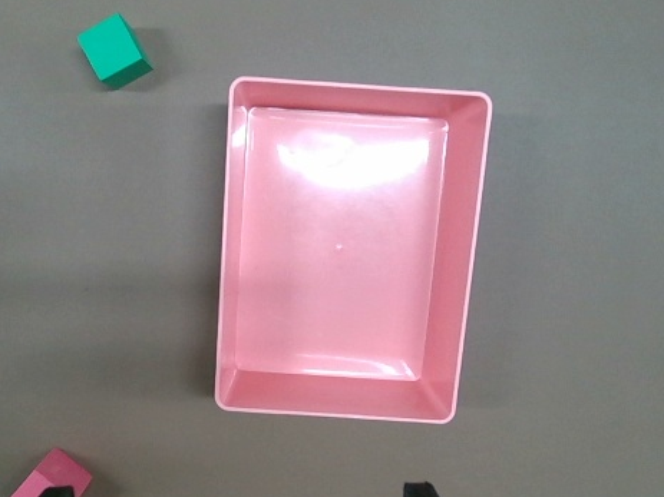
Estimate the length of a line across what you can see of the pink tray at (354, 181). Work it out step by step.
Physical span ≈ 32.4 cm
Edges: (339, 415), (361, 85)
Span in the image = √((361 − 339)² + (415 − 85)²) = 331 px
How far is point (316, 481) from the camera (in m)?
0.674
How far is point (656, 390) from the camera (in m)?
0.646
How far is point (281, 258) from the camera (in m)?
0.630
